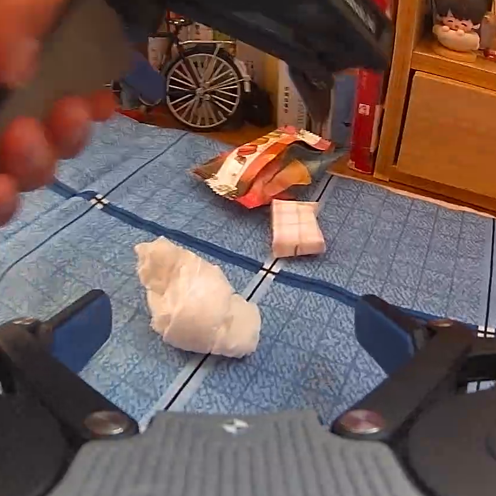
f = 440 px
> Suppose scene points in front of the lens get negative z values. Which object's z is the maximum of the two, the crumpled white tissue or the wrapper?
the crumpled white tissue
> Suppose the packet located at (297, 228) got nudged directly toward the crumpled white tissue. Would it move to the left or right in the image?
left
> Printed on a clear overhead transparency and flipped over, which side of the packet located at (297, 228) would the crumpled white tissue show up on, right or left?
right
